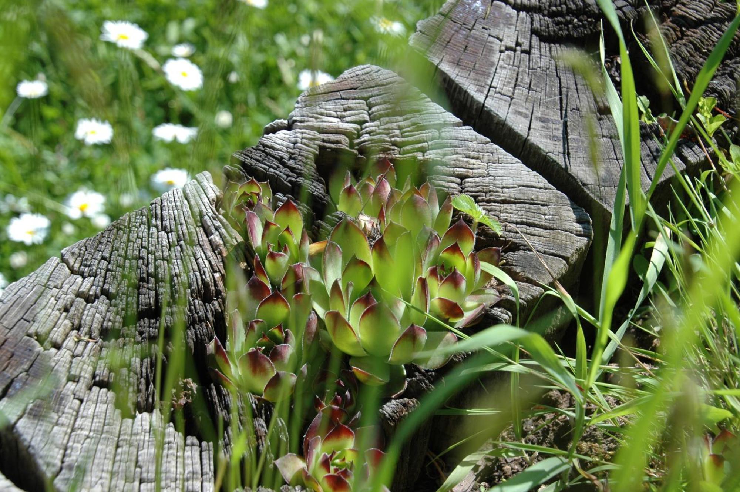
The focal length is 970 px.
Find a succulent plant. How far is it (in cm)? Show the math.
Location: (265, 340)
Edges: (248, 390), (282, 294)
Size in pixels = √((282 - 248)² + (390 - 294)²) = 102 px
Real size ≈ 4.9 cm
Distance = focal length · real size / size in pixels = 970 · 4.9 / 102 = 46.6 cm
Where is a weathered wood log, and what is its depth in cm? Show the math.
Location: (436, 152)
Edges: (293, 110), (587, 241)
Size in pixels = √((587 - 293)² + (241 - 110)²) = 322 px
Real size ≈ 18.5 cm
Distance = focal length · real size / size in pixels = 970 · 18.5 / 322 = 55.7 cm
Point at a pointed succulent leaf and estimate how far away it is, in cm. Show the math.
Location: (404, 264)
Edges: (404, 233), (406, 300)
Size in pixels = √((406 - 404)² + (300 - 233)²) = 67 px
Real size ≈ 3.3 cm
Distance = focal length · real size / size in pixels = 970 · 3.3 / 67 = 47.8 cm
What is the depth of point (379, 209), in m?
0.540
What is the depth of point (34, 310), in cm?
46.9
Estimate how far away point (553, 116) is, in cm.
57.9
